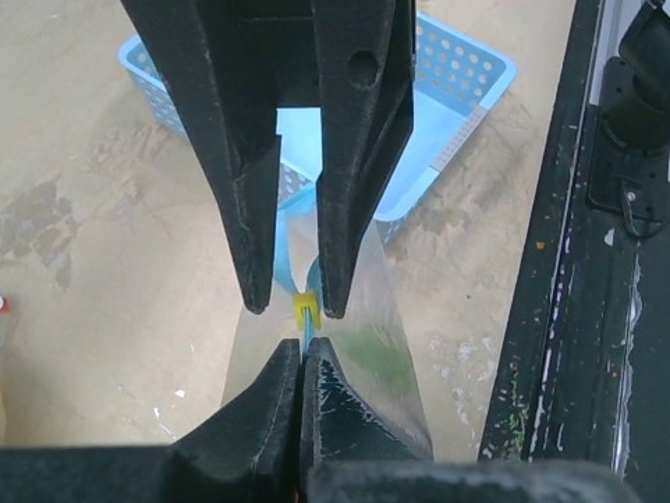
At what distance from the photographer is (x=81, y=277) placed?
18.22 inches

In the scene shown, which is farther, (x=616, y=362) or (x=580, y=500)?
(x=616, y=362)

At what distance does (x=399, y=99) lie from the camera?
0.174m

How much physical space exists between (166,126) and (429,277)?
0.298 metres

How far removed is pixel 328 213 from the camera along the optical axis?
157mm

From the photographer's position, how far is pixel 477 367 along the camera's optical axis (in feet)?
1.429

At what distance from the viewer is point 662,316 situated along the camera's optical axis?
1.473ft

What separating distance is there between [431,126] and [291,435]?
49.5 cm

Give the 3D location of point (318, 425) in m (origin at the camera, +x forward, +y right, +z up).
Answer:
(0.086, -0.003, -0.028)

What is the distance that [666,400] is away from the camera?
417 millimetres

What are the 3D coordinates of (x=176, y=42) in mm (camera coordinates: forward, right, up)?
(139, -41, 53)

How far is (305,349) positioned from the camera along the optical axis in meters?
0.149

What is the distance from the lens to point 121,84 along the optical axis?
56.7 cm

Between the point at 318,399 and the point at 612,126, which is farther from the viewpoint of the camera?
the point at 612,126

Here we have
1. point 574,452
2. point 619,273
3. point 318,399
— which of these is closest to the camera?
point 318,399

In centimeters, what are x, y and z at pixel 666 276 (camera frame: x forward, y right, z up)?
(46.7, 28.9, -2.2)

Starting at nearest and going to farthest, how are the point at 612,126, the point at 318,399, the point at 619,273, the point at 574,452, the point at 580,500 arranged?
the point at 580,500
the point at 318,399
the point at 574,452
the point at 619,273
the point at 612,126

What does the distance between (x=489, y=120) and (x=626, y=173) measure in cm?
14.0

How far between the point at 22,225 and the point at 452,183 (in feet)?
1.302

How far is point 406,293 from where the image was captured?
46.3cm

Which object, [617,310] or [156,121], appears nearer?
[617,310]

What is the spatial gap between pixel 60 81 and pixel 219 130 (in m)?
0.512
